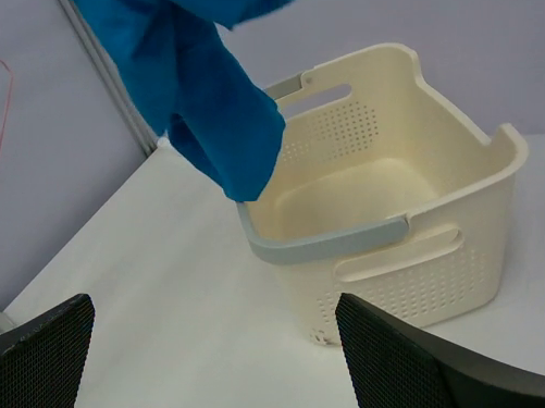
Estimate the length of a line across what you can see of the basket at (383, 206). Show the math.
True span: about 25.4 cm
Edges: (249, 241), (523, 141)
Span in pixels = sqrt((523 - 249)^2 + (241 - 141)^2) = 292 px
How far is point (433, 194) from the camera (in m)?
0.619
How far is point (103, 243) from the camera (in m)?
0.887
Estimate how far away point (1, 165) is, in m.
0.851
